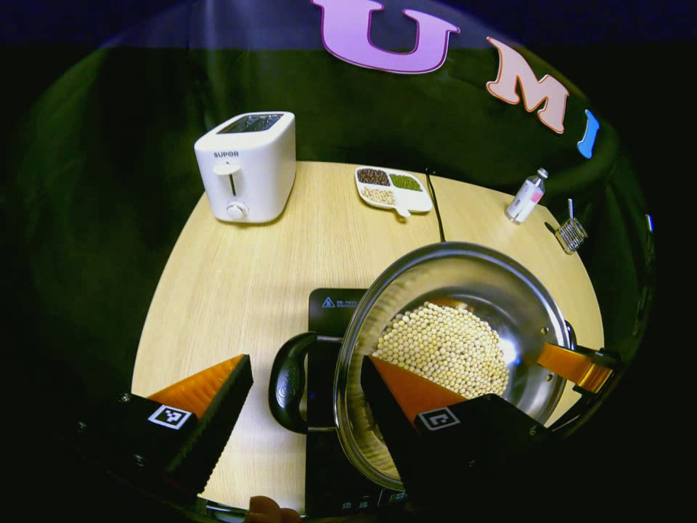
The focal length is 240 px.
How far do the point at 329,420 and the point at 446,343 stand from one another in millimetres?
140

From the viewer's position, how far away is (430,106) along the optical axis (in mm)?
407

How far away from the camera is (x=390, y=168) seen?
0.58 m

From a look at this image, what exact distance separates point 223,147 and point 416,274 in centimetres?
28.5

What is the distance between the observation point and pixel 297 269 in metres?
0.32

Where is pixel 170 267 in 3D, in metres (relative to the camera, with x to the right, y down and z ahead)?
(-0.269, 0.010, 0.278)

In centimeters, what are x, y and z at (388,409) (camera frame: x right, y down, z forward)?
(2.4, 8.5, 9.6)

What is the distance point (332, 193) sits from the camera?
1.445 ft

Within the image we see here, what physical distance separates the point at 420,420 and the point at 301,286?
0.25m

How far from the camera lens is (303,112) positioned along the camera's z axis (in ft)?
1.40

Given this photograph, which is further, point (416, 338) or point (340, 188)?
point (340, 188)

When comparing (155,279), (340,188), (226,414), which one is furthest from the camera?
(340,188)

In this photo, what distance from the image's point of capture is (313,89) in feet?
1.24

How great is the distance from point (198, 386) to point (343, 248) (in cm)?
29.6

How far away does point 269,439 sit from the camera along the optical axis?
0.17 metres

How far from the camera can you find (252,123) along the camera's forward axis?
0.34 metres

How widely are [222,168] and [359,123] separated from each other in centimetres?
37.1

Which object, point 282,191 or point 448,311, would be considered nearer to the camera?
point 448,311

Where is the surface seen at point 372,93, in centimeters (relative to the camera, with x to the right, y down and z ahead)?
(7.6, -42.1, 38.9)

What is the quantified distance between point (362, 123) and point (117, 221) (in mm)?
555

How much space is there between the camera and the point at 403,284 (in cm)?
20.4

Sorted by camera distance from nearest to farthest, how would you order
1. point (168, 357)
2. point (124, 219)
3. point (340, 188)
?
point (168, 357)
point (124, 219)
point (340, 188)
